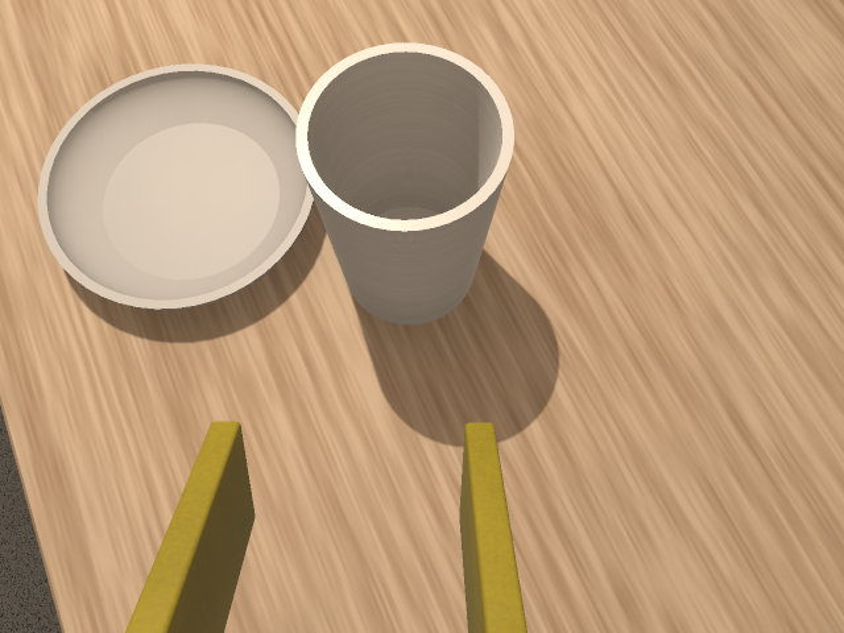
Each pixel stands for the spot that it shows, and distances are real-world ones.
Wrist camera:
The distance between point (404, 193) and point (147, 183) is 12.1 cm.
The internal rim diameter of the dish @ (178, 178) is 11.3 cm.
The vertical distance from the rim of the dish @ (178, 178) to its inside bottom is 1.8 cm.
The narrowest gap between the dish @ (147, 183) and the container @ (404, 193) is 1.5 cm.
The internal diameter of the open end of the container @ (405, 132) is 6.0 cm.
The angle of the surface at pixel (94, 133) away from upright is 39 deg.
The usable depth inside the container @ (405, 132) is 9.8 cm.
